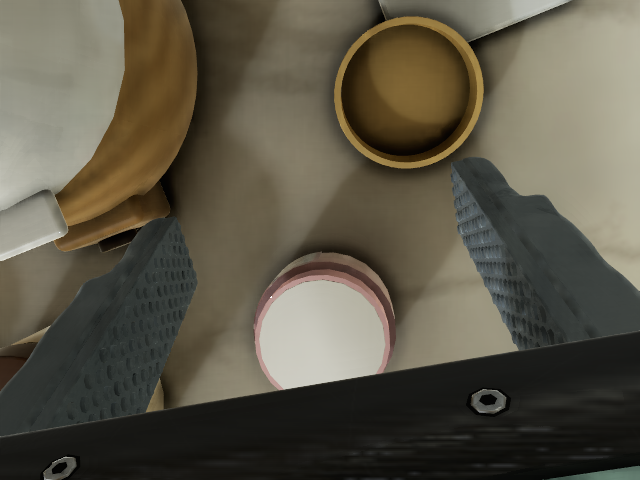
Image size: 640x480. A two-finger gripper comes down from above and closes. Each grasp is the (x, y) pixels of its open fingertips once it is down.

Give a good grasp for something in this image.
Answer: [[323, 55], [487, 145]]

